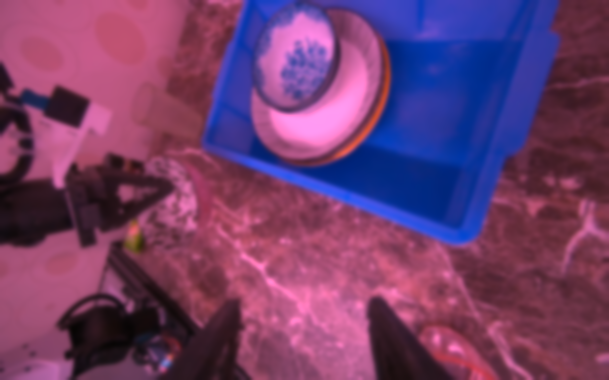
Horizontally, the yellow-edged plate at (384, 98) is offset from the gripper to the right.
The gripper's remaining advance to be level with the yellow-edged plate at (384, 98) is 211 millimetres.
